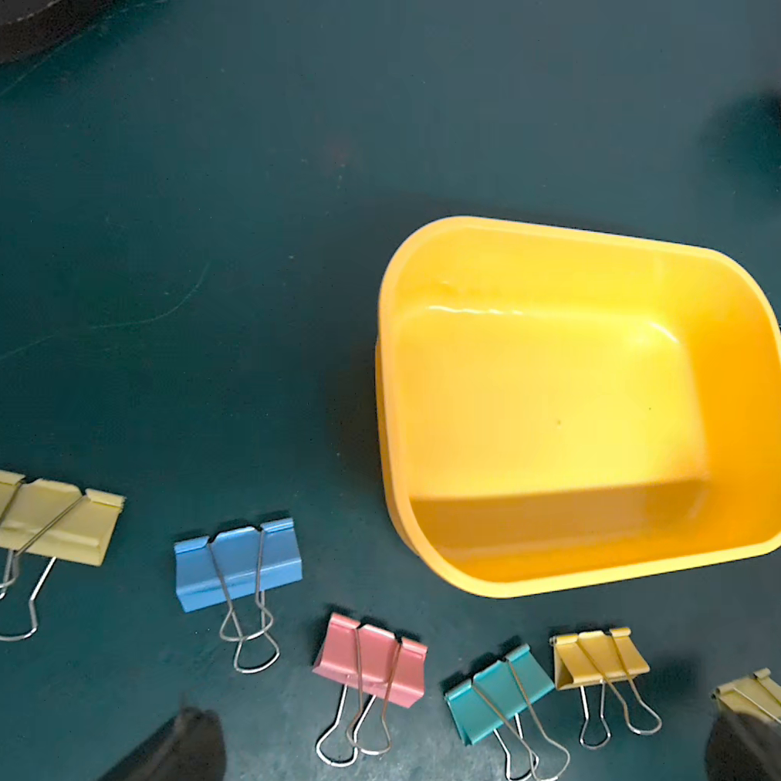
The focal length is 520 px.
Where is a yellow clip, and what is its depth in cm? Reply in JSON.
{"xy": [80, 535], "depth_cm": 20.9}
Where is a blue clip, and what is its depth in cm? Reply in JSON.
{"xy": [204, 576], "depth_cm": 22.5}
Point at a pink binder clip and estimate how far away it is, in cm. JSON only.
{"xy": [368, 660], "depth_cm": 24.5}
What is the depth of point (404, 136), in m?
0.31
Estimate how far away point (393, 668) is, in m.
0.24
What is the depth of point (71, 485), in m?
0.22
